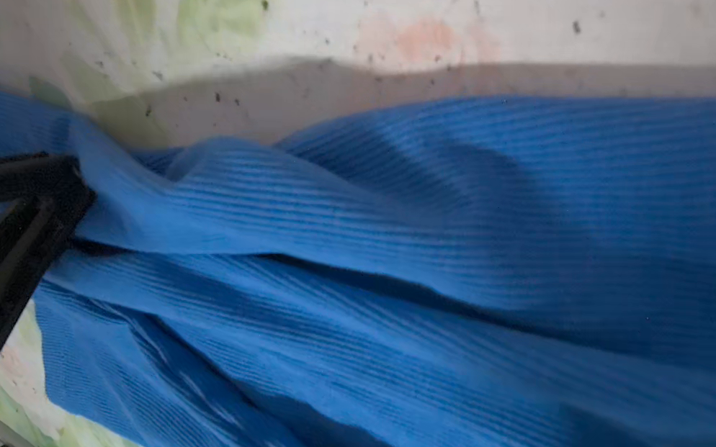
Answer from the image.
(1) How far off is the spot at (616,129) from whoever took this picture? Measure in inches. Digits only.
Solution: 3.1
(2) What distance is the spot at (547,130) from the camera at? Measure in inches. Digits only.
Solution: 3.4
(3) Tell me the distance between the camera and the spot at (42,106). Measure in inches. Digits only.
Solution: 8.2
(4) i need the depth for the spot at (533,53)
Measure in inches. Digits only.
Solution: 3.5
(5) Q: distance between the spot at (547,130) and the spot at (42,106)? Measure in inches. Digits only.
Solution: 7.5
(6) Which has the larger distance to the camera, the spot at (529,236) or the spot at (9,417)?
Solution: spot at (9,417)
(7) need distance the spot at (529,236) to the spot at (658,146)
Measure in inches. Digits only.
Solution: 1.1
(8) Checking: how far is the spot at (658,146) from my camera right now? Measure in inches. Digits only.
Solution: 2.9
